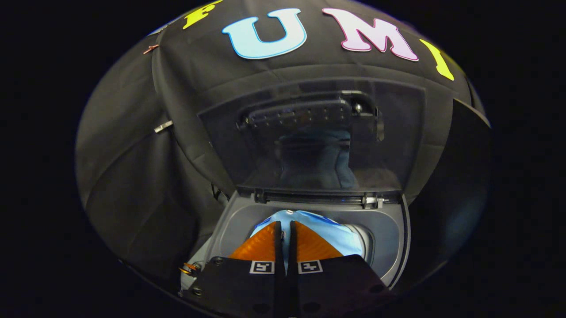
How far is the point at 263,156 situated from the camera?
25.0 centimetres

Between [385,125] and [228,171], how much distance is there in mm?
310

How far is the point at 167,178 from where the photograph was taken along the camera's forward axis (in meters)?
0.580

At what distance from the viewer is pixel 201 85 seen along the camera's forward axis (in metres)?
0.460

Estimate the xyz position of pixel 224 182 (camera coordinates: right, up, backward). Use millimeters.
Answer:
(-393, -126, -850)

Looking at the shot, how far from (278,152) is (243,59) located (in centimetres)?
48.1

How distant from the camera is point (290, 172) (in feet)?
0.852

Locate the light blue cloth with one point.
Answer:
(336, 236)

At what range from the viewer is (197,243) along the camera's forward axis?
31.91 inches

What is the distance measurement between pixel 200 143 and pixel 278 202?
0.627m

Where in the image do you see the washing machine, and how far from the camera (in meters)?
[391, 234], 0.183 meters

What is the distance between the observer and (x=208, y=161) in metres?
0.754

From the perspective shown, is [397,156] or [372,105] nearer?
[372,105]

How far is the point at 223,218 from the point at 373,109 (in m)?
0.362

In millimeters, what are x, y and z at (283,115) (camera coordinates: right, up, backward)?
(-5, 77, -188)

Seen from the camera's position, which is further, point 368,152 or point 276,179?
point 276,179

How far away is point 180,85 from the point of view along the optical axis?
45.1 cm

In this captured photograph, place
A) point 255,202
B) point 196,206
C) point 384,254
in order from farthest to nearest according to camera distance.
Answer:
point 196,206 → point 255,202 → point 384,254

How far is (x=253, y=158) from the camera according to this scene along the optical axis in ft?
0.850
